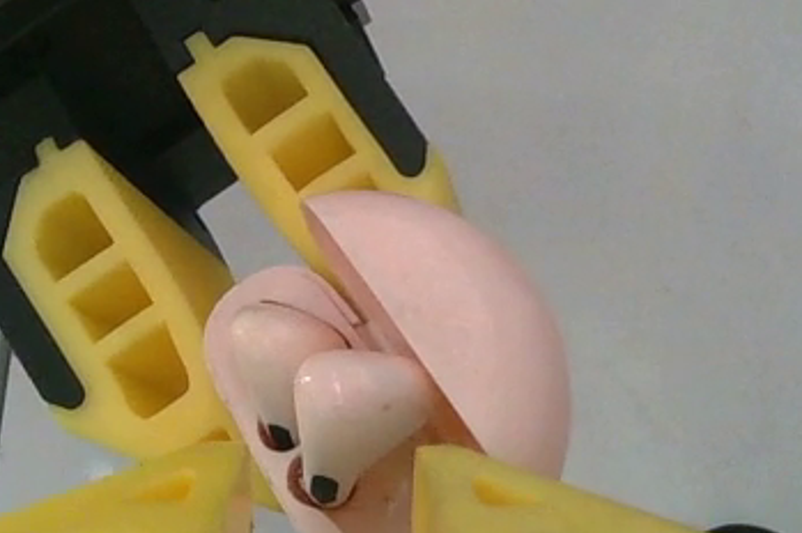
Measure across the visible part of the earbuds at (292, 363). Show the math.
Real size ≈ 2.5 cm
Opposite edges: (240, 310), (381, 455)
Size in the image = √((381 − 240)² + (455 − 310)²) = 202 px
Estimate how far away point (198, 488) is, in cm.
7.9
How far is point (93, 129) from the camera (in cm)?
15.6
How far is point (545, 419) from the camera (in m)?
0.099
